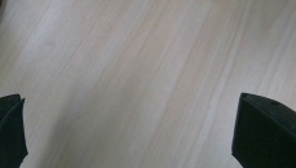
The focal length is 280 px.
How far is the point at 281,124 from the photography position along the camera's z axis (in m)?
0.080

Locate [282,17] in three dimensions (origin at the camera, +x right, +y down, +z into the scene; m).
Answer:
(0.082, -0.041, 0.191)

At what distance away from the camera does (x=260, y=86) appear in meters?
0.176

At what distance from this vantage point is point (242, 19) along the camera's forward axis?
0.600 feet

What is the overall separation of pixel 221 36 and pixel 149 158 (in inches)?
3.31

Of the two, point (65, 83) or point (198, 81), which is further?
point (198, 81)

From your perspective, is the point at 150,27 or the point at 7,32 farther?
the point at 150,27

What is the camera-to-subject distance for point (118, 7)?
0.533ft

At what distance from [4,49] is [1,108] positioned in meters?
0.073

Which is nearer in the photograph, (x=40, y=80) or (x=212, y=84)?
(x=40, y=80)

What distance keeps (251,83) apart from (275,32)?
38mm

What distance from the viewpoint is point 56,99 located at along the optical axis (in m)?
0.142

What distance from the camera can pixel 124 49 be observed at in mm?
158

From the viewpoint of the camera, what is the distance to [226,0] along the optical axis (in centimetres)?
18.4

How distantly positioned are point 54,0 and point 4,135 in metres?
0.101

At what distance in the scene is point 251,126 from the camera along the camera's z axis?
91 mm

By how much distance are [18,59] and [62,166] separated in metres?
0.060

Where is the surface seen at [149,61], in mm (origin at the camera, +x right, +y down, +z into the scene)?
(0, -13, 161)

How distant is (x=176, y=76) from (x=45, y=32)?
7.7cm

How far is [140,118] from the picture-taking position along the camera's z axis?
0.499 ft

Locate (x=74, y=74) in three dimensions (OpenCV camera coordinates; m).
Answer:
(-0.040, -0.005, 0.147)
